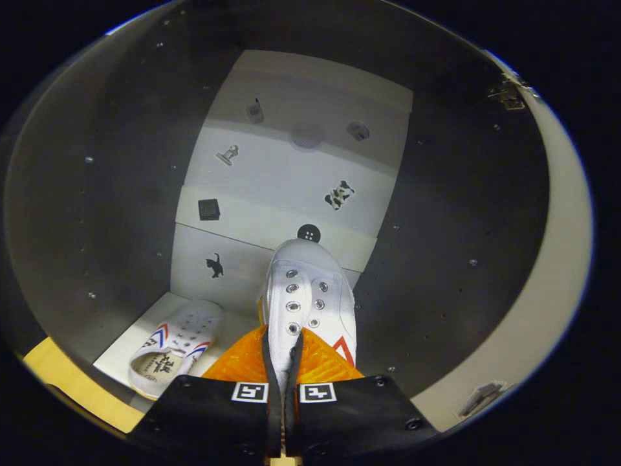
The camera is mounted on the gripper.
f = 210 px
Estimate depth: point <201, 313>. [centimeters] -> 28.6
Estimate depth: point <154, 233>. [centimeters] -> 25.5
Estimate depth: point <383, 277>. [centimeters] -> 29.4
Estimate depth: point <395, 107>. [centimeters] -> 30.9
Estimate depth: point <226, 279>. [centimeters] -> 35.0
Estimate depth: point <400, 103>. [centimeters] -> 30.7
